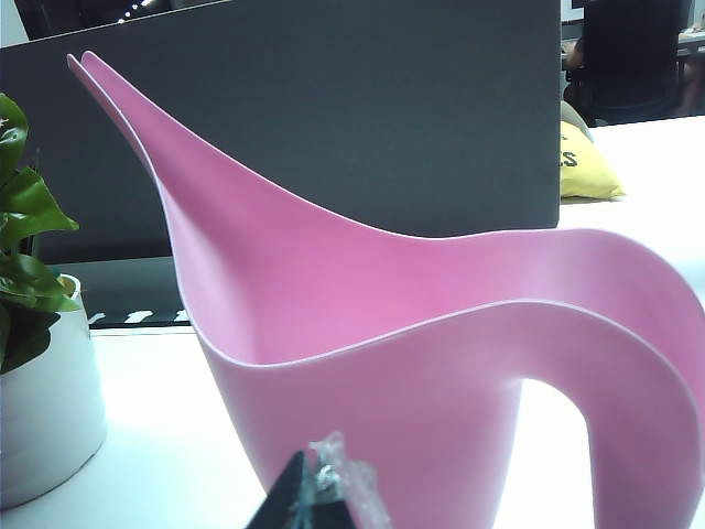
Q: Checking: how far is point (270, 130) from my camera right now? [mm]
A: 630 mm
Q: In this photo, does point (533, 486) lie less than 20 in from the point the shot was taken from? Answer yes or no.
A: Yes
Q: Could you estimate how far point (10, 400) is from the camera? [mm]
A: 348 mm
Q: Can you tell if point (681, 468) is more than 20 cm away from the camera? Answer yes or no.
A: No
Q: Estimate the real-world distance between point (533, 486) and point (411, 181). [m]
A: 0.378 m
